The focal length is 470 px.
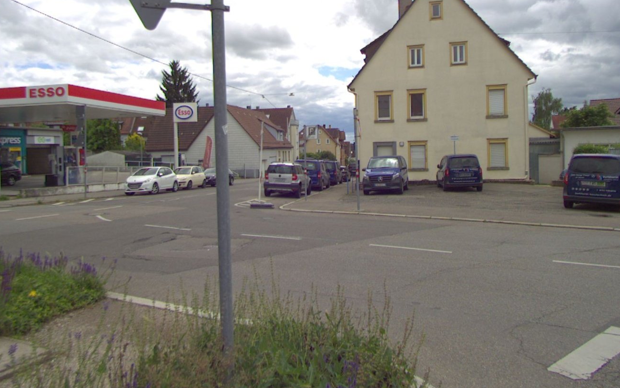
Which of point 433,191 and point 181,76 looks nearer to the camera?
point 433,191

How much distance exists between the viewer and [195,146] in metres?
58.6

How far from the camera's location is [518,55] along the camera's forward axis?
92.0 ft

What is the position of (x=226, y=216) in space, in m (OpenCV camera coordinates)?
(-2.41, 0.61, 13.49)

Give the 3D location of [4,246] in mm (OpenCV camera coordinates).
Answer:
(-5545, 926, 8328)

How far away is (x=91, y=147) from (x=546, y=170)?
2058 inches

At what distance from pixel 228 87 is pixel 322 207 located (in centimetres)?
1340

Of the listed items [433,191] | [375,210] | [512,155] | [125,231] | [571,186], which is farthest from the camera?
[512,155]

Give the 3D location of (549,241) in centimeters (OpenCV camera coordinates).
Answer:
(454, 85, 946)

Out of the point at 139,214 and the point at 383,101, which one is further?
the point at 383,101

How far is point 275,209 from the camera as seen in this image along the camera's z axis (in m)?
15.8

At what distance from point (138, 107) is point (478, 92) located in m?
21.8

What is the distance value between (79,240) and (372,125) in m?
23.1

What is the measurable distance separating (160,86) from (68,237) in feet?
238

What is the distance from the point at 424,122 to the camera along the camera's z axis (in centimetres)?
2939

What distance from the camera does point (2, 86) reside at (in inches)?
965

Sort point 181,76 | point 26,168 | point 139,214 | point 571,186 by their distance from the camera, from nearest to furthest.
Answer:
point 139,214
point 571,186
point 26,168
point 181,76

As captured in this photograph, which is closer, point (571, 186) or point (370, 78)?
point (571, 186)

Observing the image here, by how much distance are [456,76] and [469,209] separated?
1633 cm

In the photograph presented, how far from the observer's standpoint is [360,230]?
35.0ft

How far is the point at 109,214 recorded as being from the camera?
13.6 m

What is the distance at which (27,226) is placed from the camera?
1079 centimetres

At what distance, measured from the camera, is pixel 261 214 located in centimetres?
1428
